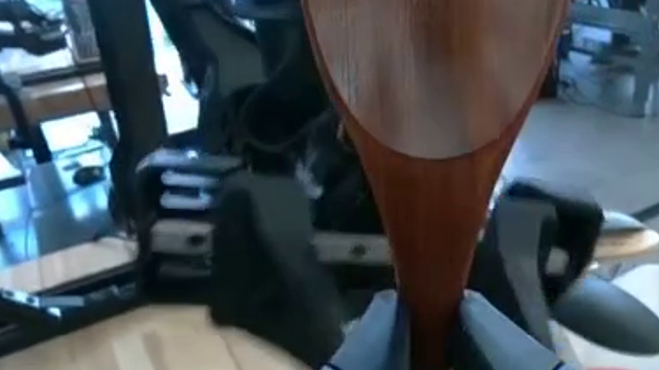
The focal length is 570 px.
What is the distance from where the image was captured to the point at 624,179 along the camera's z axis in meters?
2.548

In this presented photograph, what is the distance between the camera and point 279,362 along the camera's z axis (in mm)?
543

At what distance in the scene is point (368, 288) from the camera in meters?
0.228

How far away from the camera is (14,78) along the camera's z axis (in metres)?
1.487

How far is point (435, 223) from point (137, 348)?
1.849ft

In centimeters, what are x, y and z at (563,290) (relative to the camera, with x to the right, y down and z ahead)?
(10.6, 4.7, 24.6)

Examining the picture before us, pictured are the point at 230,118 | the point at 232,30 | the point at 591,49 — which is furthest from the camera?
the point at 591,49

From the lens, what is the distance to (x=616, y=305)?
371mm

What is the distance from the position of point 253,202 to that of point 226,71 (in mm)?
184

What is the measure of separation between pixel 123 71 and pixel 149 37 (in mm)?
37

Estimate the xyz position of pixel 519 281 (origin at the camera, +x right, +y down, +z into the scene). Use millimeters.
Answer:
(65, 33, 189)

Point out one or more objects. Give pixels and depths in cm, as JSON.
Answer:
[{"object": "wooden spoon", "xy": [423, 27], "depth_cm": 8.1}]

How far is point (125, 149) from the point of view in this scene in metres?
0.570

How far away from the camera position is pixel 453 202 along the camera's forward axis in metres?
0.087

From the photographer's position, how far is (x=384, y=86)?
0.274 feet

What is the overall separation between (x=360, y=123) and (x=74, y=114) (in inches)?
61.49

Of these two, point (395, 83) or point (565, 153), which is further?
point (565, 153)

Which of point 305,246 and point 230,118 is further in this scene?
point 230,118
